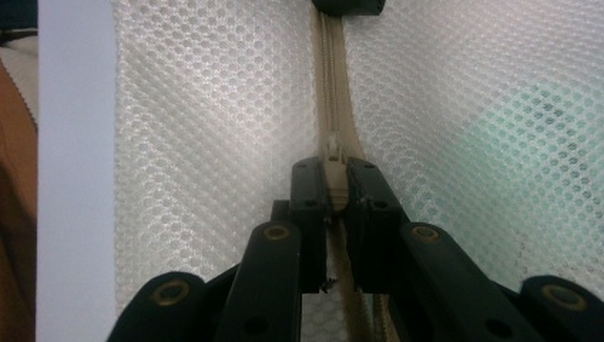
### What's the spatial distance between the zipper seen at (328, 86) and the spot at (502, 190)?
3.1 inches

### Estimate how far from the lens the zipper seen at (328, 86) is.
4.1 inches

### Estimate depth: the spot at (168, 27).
4.4 inches

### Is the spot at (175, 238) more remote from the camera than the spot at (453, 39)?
no

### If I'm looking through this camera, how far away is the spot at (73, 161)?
4.4 inches

